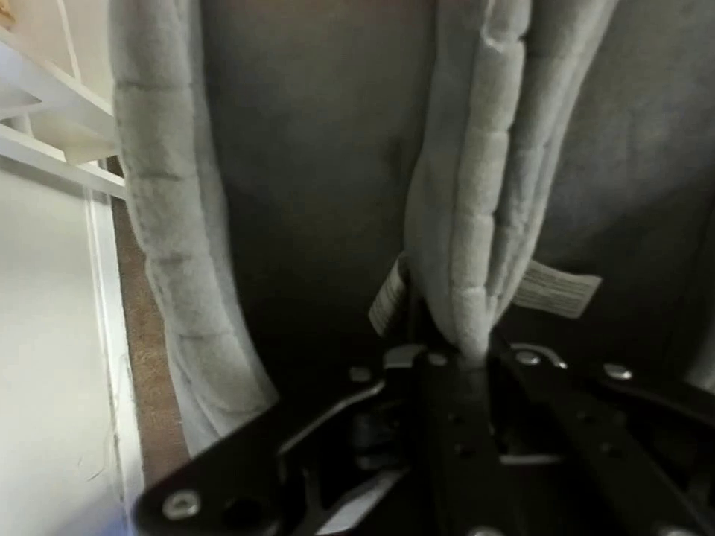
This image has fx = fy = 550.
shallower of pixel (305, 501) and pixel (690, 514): Pixel (690, 514).
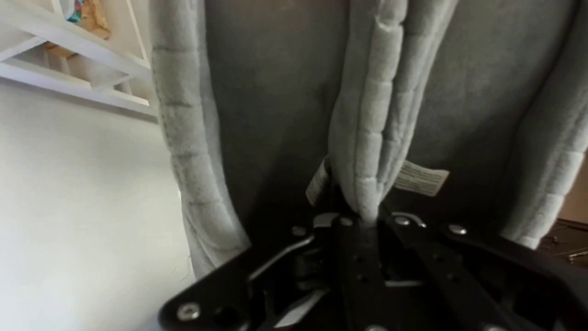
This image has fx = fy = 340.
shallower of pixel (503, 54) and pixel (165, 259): Pixel (503, 54).
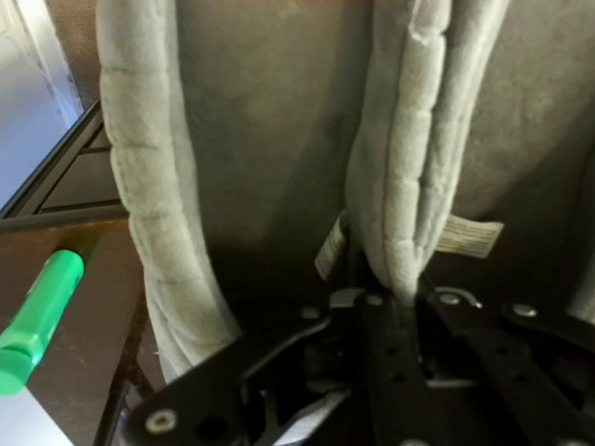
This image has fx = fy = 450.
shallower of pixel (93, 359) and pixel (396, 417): Pixel (396, 417).
